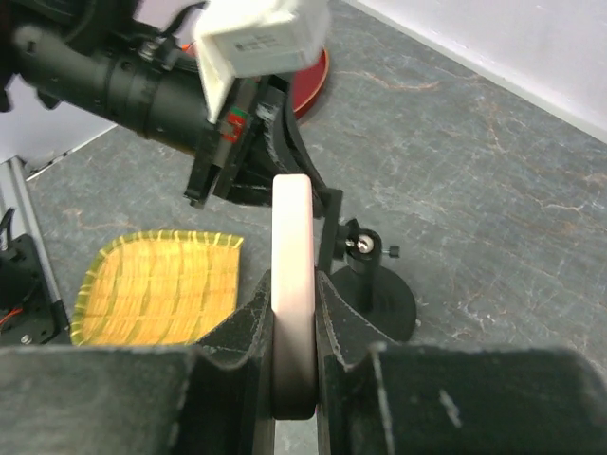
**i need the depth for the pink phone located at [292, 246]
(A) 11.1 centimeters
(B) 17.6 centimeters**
A

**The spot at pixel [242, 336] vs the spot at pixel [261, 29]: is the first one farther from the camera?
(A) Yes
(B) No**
B

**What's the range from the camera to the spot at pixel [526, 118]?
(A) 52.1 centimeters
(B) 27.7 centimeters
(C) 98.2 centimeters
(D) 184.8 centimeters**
A

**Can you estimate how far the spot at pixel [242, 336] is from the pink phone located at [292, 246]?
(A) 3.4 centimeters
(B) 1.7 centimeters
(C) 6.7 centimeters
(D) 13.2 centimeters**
A

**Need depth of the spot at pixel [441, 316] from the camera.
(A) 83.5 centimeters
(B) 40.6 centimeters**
B

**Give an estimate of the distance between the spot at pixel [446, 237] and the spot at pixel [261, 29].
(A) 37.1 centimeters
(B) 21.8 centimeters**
A

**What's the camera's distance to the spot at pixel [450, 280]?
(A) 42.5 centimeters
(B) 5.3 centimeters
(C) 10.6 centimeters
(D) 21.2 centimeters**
A

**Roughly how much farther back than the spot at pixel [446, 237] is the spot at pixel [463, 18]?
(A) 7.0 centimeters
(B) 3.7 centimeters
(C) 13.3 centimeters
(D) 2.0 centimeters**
C

